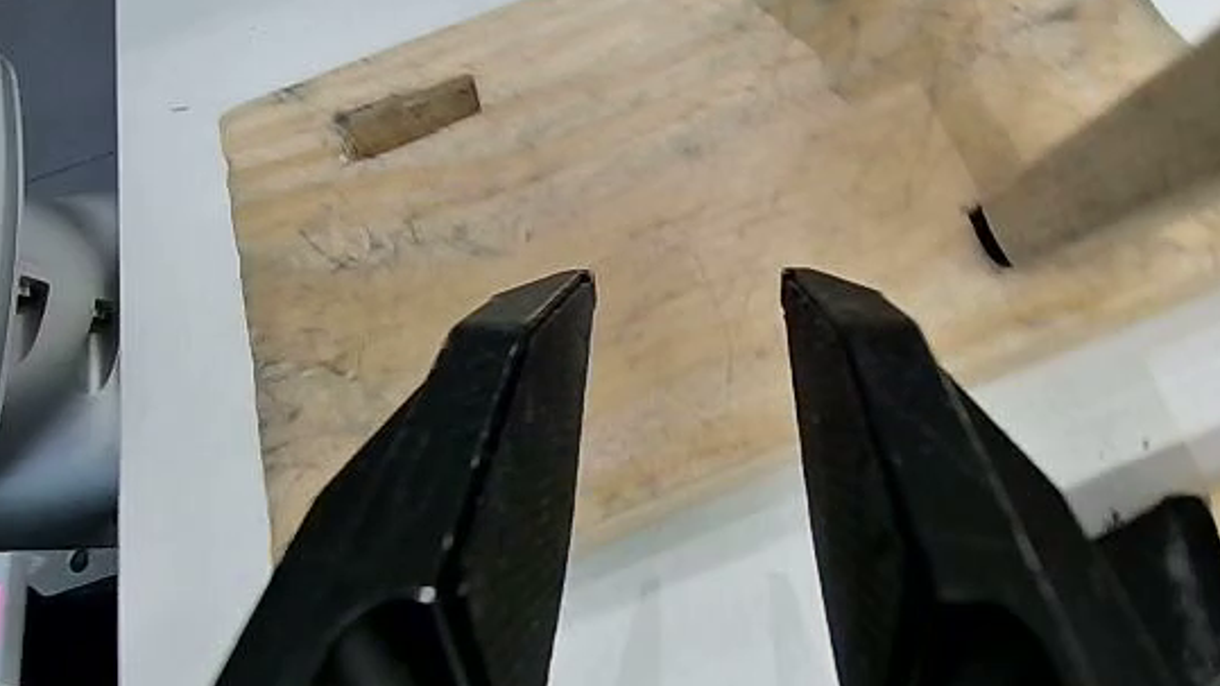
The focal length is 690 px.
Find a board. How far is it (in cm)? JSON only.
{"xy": [714, 114], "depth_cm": 19.2}
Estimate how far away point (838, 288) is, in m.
0.09
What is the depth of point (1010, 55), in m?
0.18
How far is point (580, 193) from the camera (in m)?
0.18
